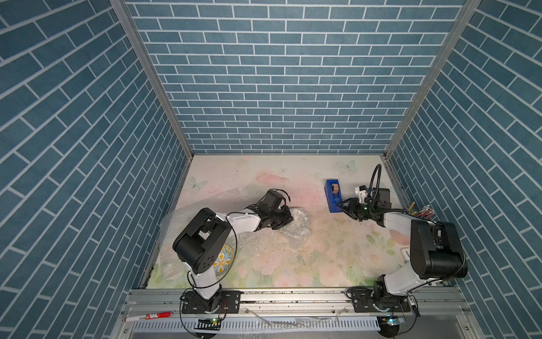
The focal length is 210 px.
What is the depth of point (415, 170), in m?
1.028
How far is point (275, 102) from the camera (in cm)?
100.4
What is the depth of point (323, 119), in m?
1.087
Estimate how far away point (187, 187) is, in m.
1.087
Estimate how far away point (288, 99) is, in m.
1.000
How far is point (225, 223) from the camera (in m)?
0.504
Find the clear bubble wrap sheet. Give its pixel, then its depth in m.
(169, 270), 0.824 m
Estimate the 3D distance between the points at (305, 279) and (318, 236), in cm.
18.8
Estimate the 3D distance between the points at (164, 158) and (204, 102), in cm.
32.9
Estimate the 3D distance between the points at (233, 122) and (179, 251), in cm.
76.1
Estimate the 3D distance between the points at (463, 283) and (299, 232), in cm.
62.3
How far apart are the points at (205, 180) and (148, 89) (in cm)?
48.3
